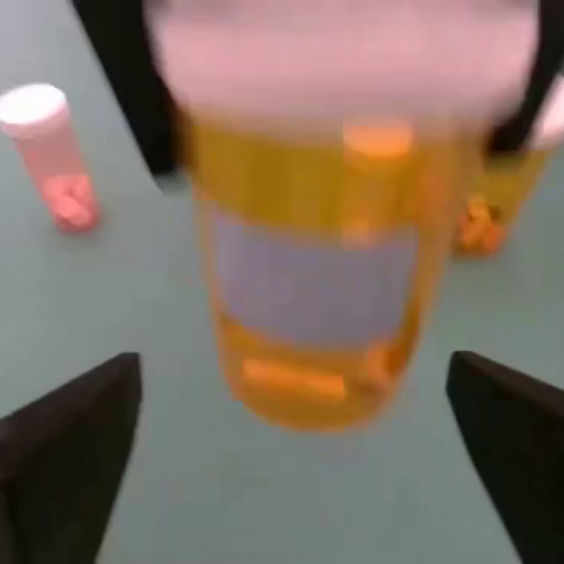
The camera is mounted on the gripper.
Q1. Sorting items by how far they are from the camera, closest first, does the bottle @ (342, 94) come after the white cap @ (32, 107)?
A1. no

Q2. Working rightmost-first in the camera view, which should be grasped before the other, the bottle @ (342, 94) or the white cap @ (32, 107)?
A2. the bottle

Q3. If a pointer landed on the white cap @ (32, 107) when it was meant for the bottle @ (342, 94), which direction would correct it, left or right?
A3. right

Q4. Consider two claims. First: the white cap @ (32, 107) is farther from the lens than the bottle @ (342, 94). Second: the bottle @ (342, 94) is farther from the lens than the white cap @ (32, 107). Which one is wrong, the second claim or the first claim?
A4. the second claim

